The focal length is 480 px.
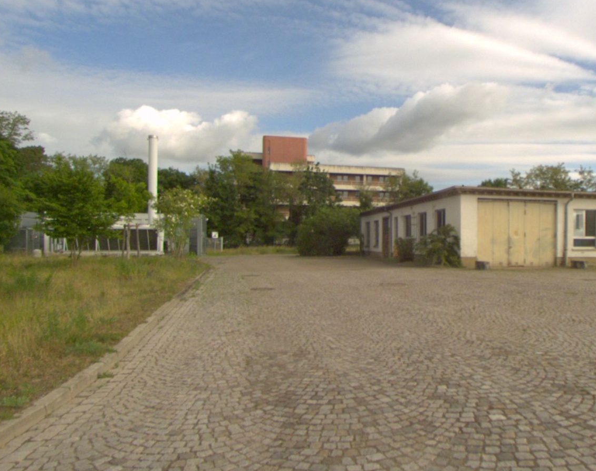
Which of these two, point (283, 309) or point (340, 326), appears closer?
point (340, 326)

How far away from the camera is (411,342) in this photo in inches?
300

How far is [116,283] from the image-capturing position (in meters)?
16.5

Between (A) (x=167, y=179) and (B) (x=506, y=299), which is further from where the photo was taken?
(A) (x=167, y=179)

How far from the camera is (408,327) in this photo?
8939 millimetres

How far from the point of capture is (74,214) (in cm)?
1952

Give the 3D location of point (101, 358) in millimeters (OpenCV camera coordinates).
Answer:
(-2546, 1648, 6950)

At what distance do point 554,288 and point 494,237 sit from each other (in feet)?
34.5

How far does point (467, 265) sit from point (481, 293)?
36.0 ft

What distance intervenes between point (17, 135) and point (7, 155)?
14126 mm

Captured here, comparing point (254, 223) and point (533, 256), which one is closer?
point (533, 256)

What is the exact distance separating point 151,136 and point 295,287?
29.5 metres

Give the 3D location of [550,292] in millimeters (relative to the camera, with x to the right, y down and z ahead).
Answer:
(7636, 1701, 13324)

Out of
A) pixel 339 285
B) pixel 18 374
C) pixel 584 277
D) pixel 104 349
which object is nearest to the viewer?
pixel 18 374

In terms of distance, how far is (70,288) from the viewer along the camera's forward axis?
1385 cm

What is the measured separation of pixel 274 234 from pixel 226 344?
61842mm

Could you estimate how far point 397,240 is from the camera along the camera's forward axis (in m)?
35.8

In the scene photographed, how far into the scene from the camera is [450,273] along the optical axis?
71.1 feet

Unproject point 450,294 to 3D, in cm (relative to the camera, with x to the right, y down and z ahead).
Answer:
(460, 174, 1369)

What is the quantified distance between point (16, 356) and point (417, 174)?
72.7 meters

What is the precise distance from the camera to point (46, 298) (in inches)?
495

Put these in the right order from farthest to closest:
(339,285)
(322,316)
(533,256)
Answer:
(533,256) → (339,285) → (322,316)

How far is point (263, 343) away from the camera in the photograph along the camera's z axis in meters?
8.06
